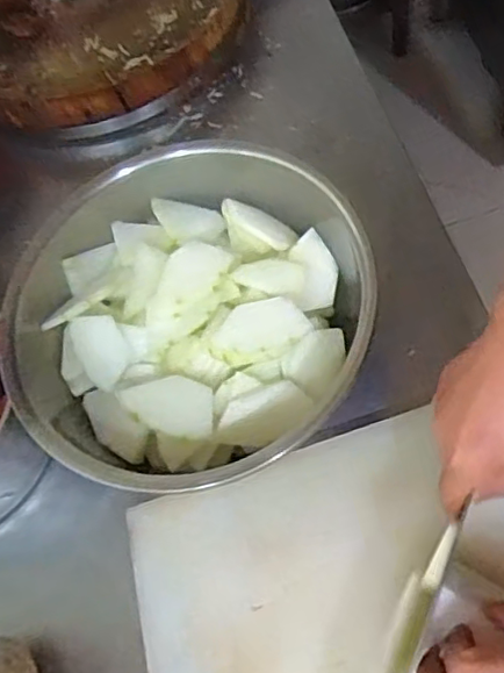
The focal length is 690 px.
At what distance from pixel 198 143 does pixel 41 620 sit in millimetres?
396

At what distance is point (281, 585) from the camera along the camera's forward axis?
21.51 inches

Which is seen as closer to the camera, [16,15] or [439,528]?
[439,528]

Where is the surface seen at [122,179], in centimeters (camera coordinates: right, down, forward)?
(-11.1, -13.8, 60.1)

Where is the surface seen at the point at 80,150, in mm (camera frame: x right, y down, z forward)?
(-187, -206, 760)

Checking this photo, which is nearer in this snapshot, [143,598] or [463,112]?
[143,598]

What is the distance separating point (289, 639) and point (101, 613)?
15.7 cm

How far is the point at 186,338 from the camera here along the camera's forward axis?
0.591 metres

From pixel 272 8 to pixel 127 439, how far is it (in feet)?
1.993

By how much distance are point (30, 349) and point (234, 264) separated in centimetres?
17.9

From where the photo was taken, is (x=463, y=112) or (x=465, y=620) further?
(x=463, y=112)

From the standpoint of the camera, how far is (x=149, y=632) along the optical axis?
54.5 cm

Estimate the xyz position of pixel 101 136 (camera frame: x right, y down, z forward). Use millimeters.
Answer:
(-163, -219, 751)

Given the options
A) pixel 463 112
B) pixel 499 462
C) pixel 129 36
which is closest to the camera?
pixel 499 462

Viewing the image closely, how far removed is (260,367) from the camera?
1.885ft

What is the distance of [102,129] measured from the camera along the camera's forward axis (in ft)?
2.442

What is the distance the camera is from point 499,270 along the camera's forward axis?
1534 millimetres

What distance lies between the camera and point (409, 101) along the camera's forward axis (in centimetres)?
155.0

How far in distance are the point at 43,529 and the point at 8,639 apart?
111mm

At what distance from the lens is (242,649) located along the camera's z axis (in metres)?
0.528

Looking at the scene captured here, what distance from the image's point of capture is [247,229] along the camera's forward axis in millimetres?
619

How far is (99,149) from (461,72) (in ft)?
3.607

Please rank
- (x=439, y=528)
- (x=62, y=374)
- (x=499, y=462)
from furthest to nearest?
(x=62, y=374) → (x=439, y=528) → (x=499, y=462)
